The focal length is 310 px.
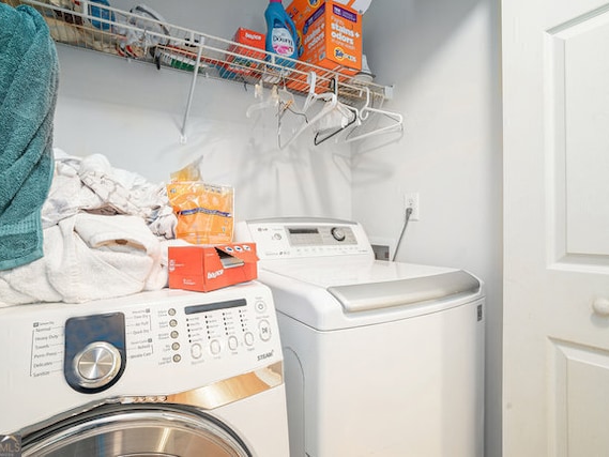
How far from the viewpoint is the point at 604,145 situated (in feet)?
2.50

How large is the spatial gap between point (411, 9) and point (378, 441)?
1778mm

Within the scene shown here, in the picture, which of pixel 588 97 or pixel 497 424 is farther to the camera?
pixel 497 424

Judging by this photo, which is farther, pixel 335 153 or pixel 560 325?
pixel 335 153

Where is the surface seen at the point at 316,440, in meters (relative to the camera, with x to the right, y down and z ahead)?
(0.03, 0.49, 0.72)

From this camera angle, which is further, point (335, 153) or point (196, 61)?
point (335, 153)

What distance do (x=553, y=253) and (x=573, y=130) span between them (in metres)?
0.32

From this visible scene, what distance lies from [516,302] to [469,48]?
99 centimetres

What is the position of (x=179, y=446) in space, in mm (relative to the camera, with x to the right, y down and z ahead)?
(-221, 384, 545)

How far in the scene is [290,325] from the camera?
32.3 inches

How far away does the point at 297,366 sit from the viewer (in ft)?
2.61

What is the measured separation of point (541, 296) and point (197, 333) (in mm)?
896

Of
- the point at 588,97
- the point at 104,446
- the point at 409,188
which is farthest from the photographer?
the point at 409,188

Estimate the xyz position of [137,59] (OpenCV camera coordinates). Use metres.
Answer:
(-0.70, -0.71, 1.30)

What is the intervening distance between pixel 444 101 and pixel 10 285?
1533mm

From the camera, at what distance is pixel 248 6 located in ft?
5.14

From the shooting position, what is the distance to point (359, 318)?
0.76 metres

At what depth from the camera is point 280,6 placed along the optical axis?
4.44 feet

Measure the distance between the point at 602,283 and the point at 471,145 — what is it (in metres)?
0.68

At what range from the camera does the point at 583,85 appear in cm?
79

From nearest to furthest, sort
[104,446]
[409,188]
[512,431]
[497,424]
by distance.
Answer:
[104,446]
[512,431]
[497,424]
[409,188]

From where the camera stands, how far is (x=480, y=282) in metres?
1.06

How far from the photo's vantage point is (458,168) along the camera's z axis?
131 cm
